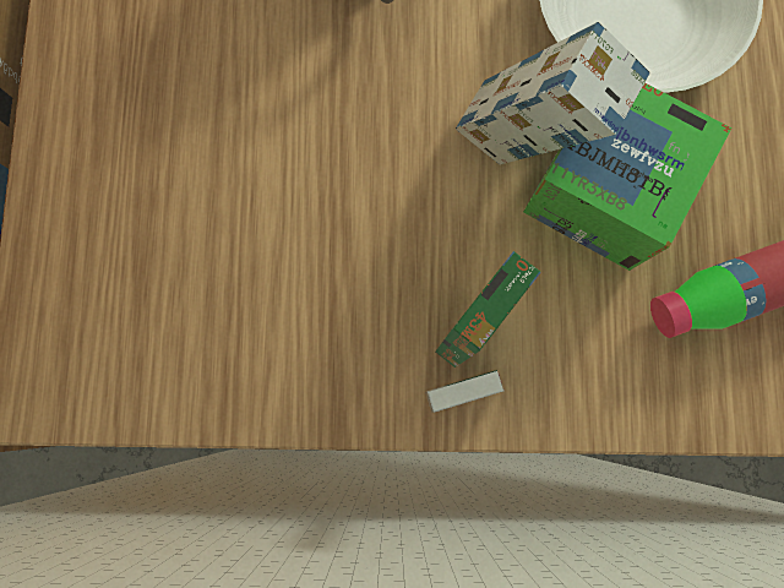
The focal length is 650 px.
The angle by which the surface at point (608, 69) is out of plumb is 65°.
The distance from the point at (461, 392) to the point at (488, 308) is 0.12 m.
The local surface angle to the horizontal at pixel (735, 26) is 50°.
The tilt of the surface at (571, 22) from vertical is 59°.
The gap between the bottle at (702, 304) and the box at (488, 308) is 0.11 m.
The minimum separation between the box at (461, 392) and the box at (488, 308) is 0.01 m.
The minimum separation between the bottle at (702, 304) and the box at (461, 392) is 0.12 m.
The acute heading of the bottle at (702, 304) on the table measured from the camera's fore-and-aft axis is 70°.
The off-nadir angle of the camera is 10°.
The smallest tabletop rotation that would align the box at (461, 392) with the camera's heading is 73°.
